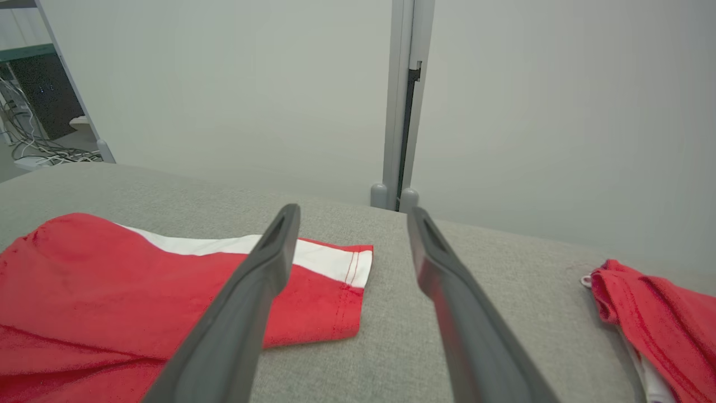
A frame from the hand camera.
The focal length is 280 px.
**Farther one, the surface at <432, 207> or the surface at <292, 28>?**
surface at <432, 207>

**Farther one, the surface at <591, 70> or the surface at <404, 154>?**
surface at <404, 154>

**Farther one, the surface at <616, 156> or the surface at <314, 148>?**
surface at <314, 148>

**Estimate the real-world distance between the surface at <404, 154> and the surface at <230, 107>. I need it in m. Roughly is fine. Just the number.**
0.44

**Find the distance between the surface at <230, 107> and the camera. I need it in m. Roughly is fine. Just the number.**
0.68

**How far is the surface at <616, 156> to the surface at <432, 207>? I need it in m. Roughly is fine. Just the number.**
0.34

